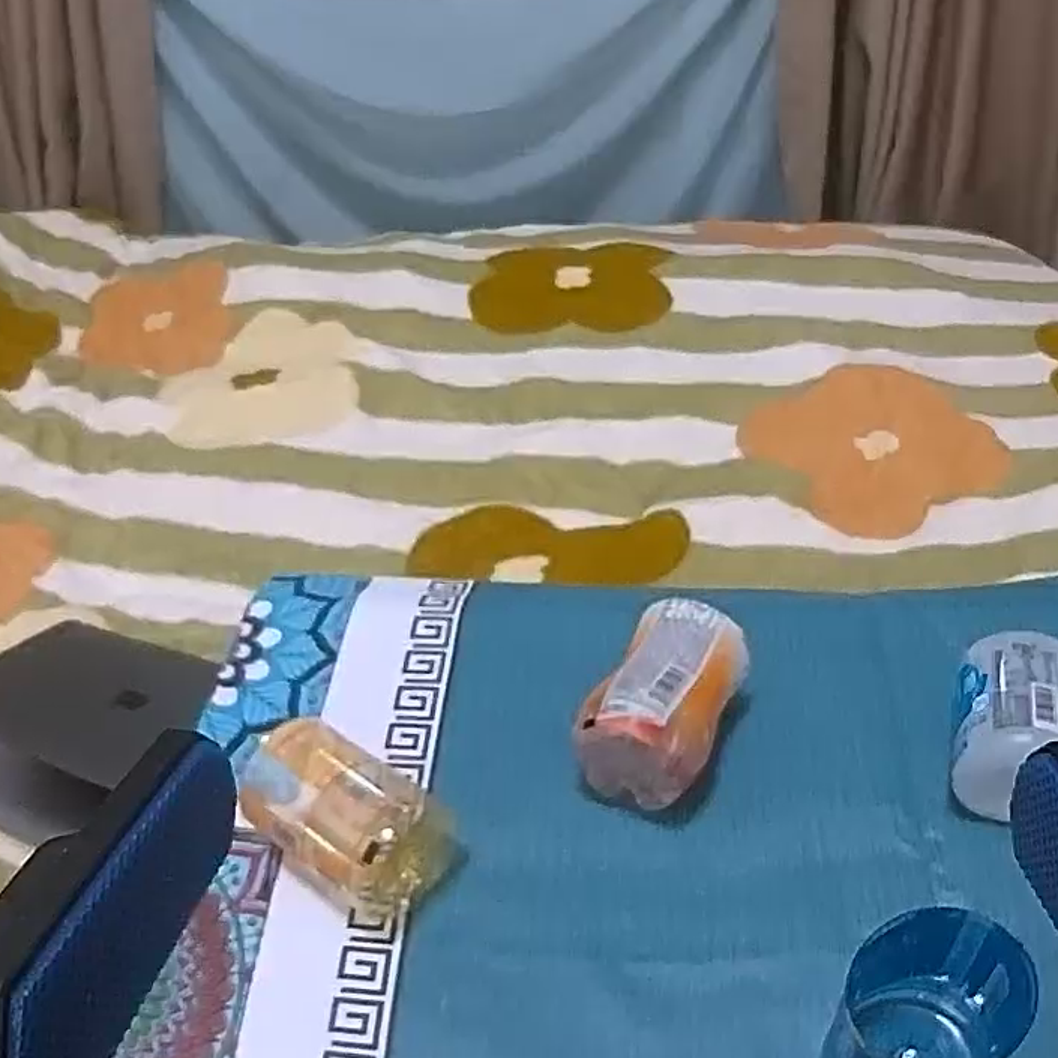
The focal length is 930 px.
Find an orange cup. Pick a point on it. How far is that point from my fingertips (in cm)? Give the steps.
Where the fingertips would meet: pixel (627, 717), depth ≈ 13.1 cm
Orange cup: pixel (661, 698), depth ≈ 38.4 cm
Forward = object depth - fingertip depth = 38.4 - 13.1 = 25.3 cm
Right of the fingertips ≈ 1.4 cm
Down from the fingertips ≈ 5.9 cm
Straight-line distance = √(forward² + right² + down²) = √(25.3² + 1.4² + 5.9²) = 26.0 cm
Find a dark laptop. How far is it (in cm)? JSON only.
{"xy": [68, 713], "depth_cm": 56.8}
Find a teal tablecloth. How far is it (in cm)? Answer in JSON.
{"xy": [608, 994], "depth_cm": 32.9}
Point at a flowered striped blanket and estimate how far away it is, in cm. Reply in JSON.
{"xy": [486, 401], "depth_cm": 100.5}
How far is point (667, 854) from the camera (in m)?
0.384
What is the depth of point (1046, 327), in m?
1.149
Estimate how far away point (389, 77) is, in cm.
145.2
